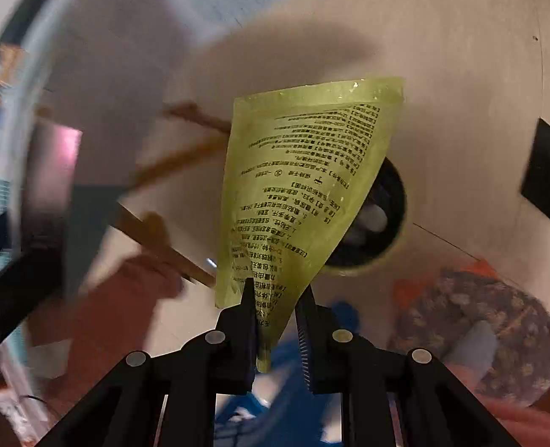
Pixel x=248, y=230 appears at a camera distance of 12.4 centimeters.
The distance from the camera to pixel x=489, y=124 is 49.2 centimeters.
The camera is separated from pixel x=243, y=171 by 13.9 centimeters.
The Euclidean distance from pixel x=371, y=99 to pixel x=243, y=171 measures 7.9 centimeters.
